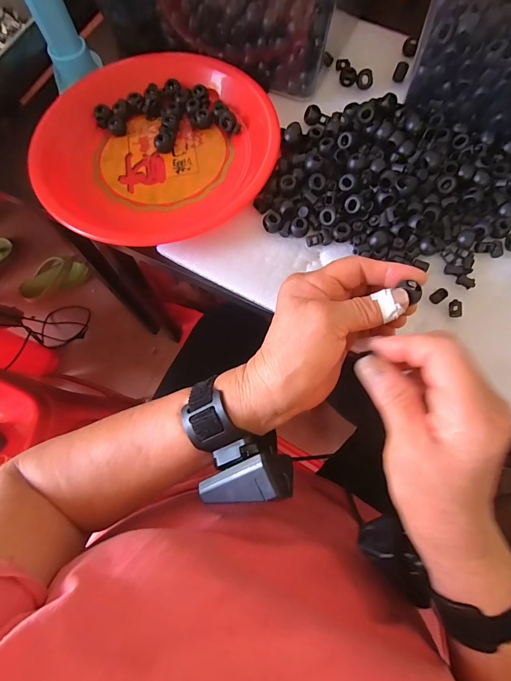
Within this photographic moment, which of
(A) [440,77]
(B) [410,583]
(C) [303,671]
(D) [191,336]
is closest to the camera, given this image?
(C) [303,671]

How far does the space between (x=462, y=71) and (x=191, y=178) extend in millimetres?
248

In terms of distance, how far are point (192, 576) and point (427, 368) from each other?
184mm

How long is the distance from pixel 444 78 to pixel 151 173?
27.7 centimetres

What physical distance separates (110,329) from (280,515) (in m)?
0.90

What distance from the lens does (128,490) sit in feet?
0.87

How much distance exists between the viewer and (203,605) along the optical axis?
19.0 cm

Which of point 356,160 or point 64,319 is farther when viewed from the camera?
point 64,319

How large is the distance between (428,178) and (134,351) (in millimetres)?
934

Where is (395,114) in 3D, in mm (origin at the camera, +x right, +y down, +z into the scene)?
(137, -220, 334)

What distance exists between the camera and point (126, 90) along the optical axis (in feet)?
1.19

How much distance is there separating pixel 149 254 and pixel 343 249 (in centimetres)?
17.9

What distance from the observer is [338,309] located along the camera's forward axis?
21.9 centimetres

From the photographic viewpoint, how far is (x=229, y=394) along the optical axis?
23.8 centimetres

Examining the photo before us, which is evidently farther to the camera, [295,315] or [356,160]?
[356,160]

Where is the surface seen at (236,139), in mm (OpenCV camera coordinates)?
(-20, -204, 347)

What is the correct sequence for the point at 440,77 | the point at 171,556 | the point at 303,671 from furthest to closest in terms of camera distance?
the point at 440,77, the point at 171,556, the point at 303,671

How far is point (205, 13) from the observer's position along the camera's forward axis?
321mm

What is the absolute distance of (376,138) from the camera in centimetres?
32.1

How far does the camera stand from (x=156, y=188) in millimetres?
328

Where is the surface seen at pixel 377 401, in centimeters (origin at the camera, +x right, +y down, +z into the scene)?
(7.7, 3.9, 21.6)

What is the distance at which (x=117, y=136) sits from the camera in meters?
0.35

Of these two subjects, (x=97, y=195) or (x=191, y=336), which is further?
(x=191, y=336)
